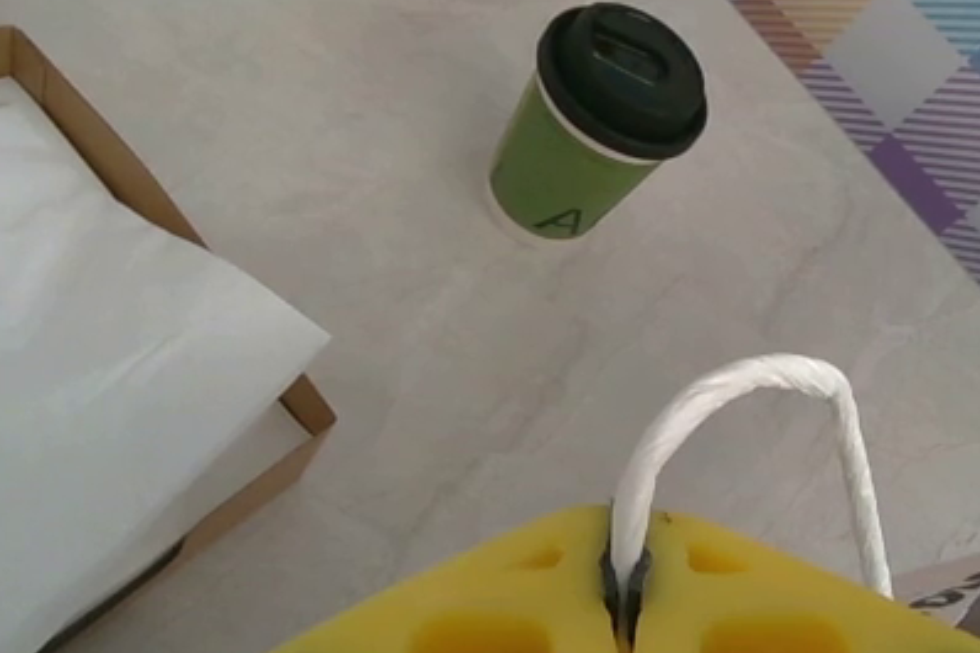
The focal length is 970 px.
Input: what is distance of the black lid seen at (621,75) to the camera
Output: approx. 44.4 centimeters
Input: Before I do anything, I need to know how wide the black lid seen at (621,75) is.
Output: approx. 8.7 centimeters
